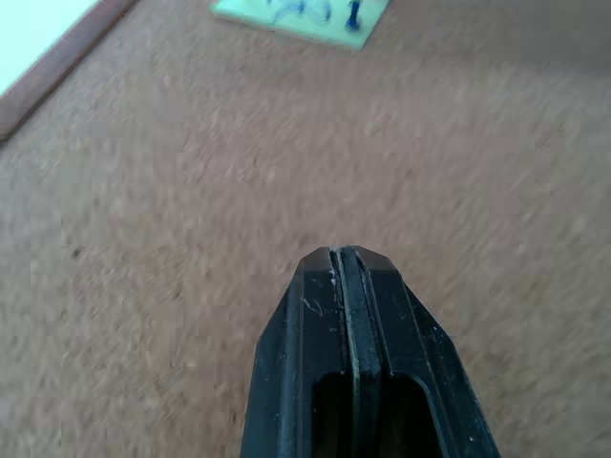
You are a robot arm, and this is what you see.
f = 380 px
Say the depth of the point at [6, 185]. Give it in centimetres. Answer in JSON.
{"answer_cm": 14.8}
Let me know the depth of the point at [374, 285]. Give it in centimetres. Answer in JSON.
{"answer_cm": 7.2}
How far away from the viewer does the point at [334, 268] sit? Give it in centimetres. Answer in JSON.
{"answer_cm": 7.8}
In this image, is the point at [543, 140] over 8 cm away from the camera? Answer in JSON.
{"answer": true}
